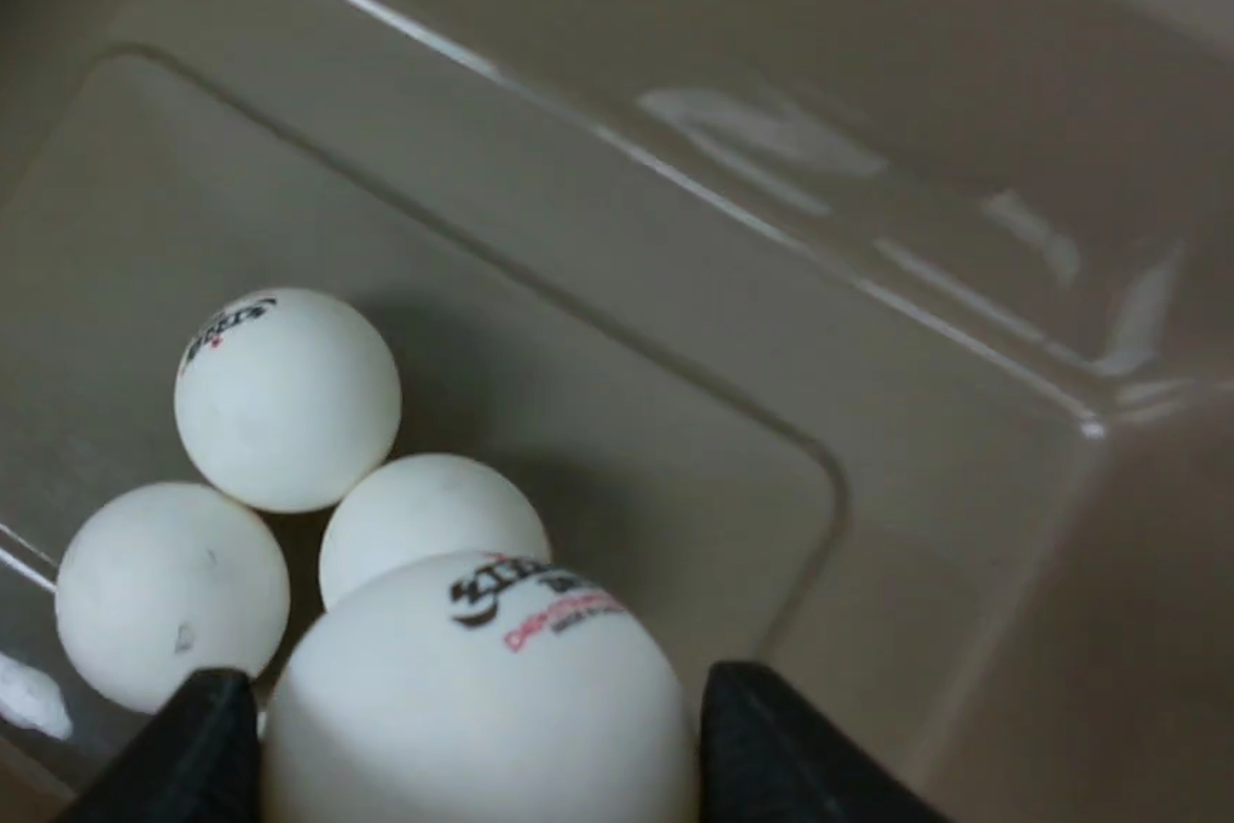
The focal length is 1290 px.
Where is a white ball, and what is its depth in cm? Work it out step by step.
Location: (288, 378)
Endpoints: (204, 474), (367, 324)
Size in the image = √((367 - 204)² + (474 - 324)²) = 222 px
Actual size ≈ 3.7 cm
Depth = focal length · actual size / size in the image = 1290 · 3.7 / 222 = 21.5 cm
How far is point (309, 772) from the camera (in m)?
0.10
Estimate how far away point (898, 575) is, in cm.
23.3
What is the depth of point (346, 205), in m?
0.26
